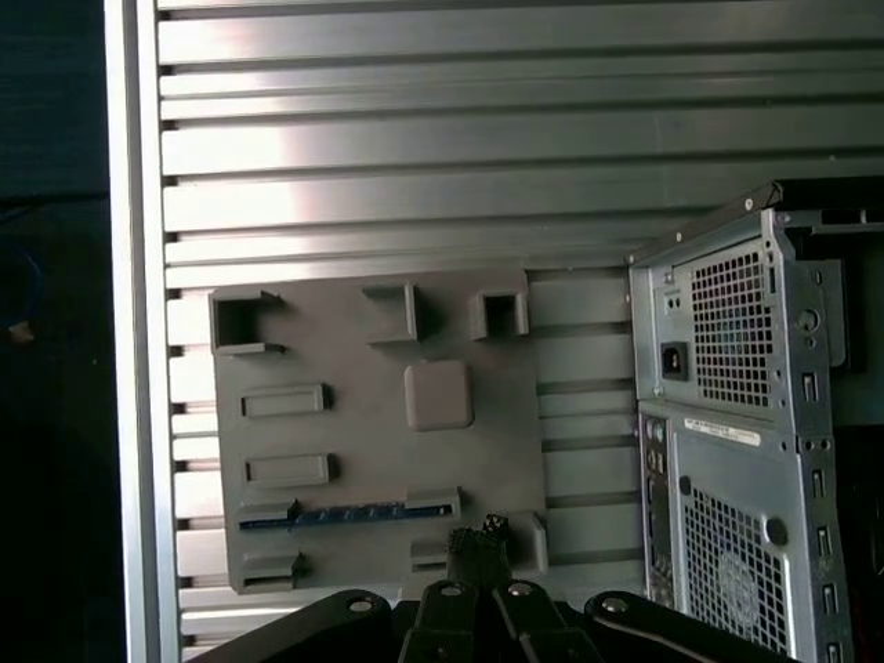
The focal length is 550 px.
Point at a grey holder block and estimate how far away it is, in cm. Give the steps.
Position in the image: (499, 314)
Opposite edges: (470, 315), (528, 315)
Span in the image = 528 - 470 = 58 px
True span ~ 3.6 cm
Distance from the camera = focal length * true span / span in the image = 550 * 3.6 / 58 = 34.1 cm
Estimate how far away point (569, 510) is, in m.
0.381
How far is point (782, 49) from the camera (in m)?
0.393
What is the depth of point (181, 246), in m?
0.380
